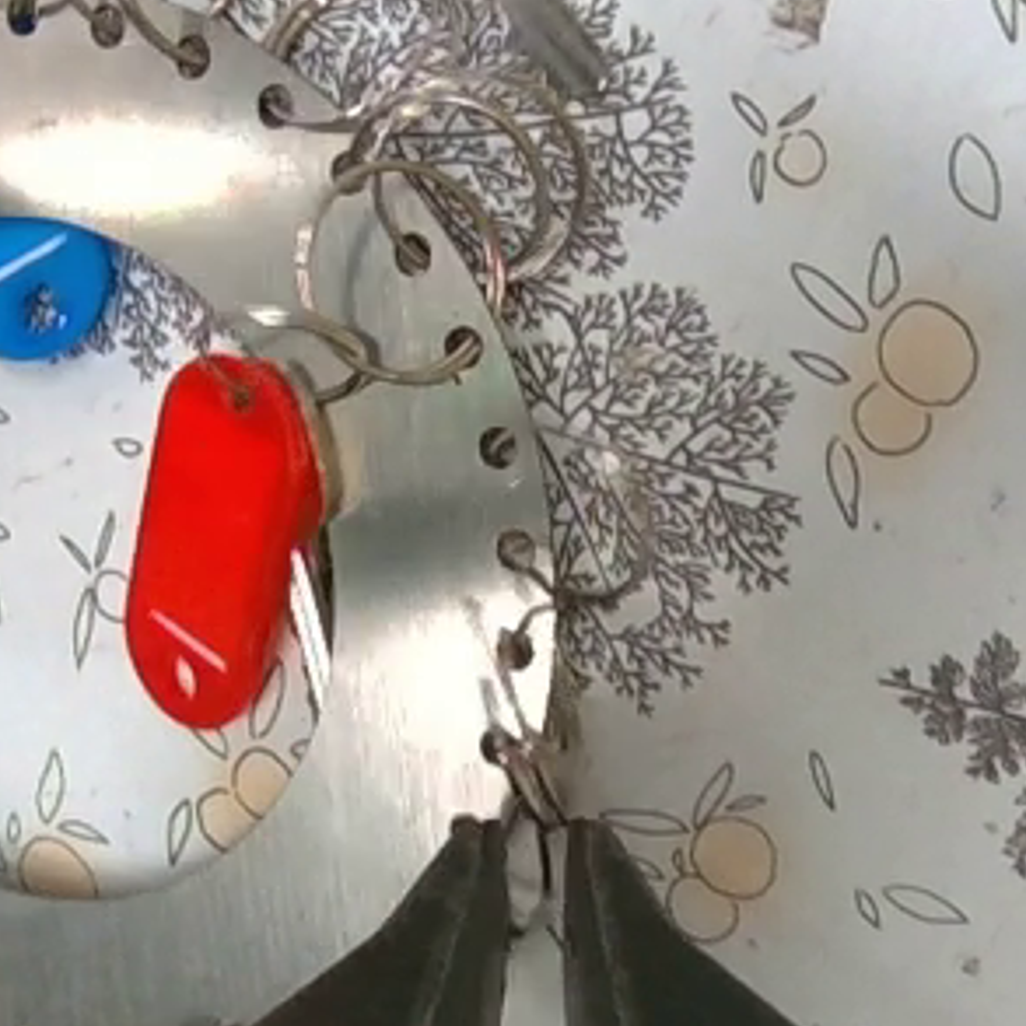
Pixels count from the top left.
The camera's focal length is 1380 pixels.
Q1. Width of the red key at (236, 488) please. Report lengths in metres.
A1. 0.020m

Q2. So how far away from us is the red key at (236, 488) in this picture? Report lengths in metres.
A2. 0.159m

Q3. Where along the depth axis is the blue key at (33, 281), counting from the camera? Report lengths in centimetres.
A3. 16.8cm

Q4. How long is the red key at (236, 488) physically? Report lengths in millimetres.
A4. 46mm

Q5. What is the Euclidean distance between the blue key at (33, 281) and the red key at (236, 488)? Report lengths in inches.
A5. 1.5in

